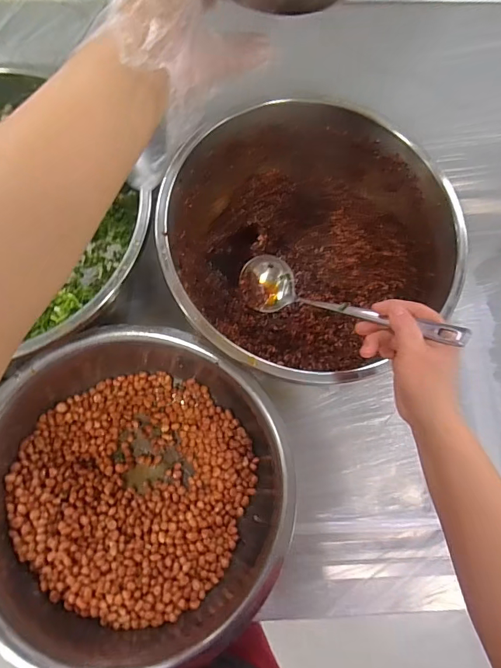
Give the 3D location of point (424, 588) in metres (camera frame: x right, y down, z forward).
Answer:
(0.213, 0.311, 0.506)

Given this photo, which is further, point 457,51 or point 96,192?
point 457,51

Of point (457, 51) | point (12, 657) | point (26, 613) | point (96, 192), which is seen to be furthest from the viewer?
point (457, 51)

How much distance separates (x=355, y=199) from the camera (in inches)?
23.84

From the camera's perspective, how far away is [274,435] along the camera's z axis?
453mm

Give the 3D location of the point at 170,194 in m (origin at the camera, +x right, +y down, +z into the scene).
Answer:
(-0.089, -0.155, 0.461)

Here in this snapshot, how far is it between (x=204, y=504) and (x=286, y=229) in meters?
0.389

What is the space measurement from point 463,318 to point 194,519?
1.551 feet

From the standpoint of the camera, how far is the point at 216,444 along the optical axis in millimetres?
534

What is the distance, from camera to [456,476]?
32.2cm

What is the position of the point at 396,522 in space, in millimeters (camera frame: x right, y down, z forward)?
(191, 246, 541)

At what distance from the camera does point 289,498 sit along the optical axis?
0.432 meters

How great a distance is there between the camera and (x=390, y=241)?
0.566 meters

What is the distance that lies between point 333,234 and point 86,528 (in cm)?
49.9

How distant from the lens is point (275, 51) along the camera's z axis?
1.505ft

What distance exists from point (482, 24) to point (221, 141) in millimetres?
321

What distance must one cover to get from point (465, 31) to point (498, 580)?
557 mm

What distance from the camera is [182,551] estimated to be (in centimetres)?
48.9

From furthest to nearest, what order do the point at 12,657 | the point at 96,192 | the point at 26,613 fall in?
the point at 26,613, the point at 12,657, the point at 96,192

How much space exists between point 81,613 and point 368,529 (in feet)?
1.149

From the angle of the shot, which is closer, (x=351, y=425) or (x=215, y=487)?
(x=215, y=487)

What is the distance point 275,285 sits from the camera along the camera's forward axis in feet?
1.584

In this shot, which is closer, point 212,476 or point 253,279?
point 253,279
